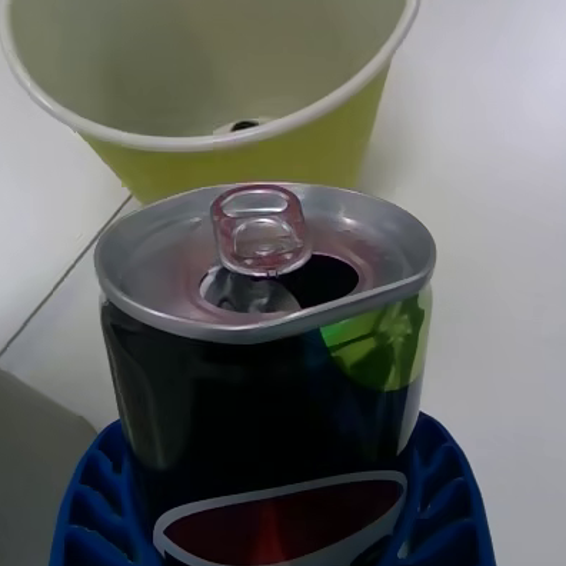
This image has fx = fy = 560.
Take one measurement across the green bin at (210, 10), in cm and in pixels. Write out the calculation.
Real size ≈ 19.1 cm
Opposite edges: (1, 38), (420, 3)
Size in pixels = √((420 − 1)² + (38 − 3)²) = 420 px
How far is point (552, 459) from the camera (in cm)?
37.6
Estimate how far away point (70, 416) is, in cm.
34.1
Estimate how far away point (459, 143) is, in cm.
48.1
